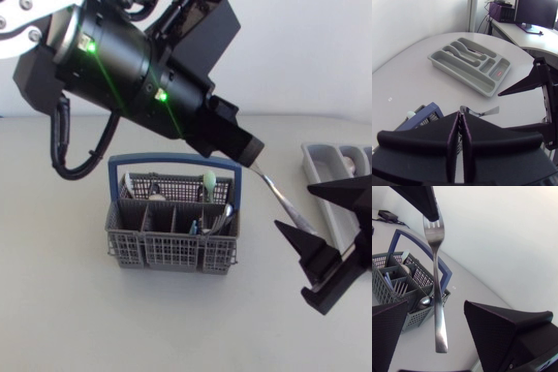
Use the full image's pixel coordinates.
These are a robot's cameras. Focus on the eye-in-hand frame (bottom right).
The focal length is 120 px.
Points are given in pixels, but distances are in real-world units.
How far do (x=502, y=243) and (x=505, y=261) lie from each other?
11.4 cm

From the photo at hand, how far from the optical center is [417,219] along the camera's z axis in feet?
2.863

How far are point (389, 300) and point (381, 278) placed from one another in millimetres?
60

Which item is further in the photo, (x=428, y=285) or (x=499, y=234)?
(x=499, y=234)

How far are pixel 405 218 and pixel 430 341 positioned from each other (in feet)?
3.583

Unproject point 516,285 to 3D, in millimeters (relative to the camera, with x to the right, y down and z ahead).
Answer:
(344, 45, 728)

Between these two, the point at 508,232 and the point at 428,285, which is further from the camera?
the point at 508,232

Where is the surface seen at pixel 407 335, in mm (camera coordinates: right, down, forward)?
(-148, 159, 271)

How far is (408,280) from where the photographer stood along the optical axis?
0.288 meters

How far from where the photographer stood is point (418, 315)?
9.49 inches

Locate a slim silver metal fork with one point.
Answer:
(437, 284)

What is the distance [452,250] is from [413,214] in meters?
0.520

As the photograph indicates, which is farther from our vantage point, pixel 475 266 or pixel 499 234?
pixel 475 266

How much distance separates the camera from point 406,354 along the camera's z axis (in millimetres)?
227

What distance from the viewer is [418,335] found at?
11.44 inches

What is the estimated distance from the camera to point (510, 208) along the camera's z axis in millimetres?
607

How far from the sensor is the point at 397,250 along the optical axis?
54.8 centimetres

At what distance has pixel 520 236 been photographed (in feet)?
2.099
